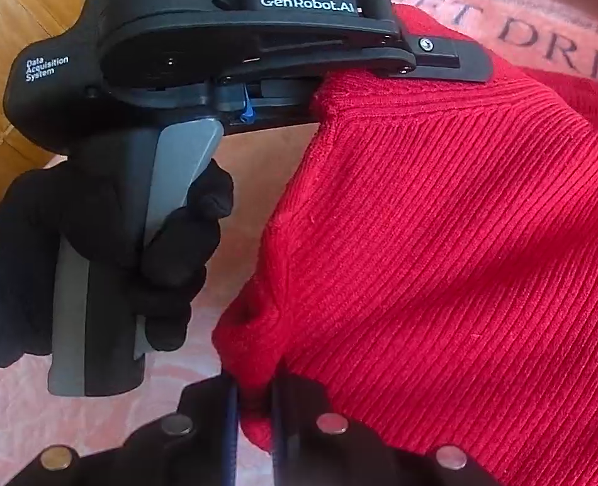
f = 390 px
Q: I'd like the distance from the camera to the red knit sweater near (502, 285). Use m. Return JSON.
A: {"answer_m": 0.117}
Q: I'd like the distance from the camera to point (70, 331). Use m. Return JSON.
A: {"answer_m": 0.123}
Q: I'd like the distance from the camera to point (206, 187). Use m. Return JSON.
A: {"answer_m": 0.127}
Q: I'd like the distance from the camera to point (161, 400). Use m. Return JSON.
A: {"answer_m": 0.205}
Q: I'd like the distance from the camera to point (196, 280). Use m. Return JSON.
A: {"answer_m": 0.134}
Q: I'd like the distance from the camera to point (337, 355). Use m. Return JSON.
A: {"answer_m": 0.123}
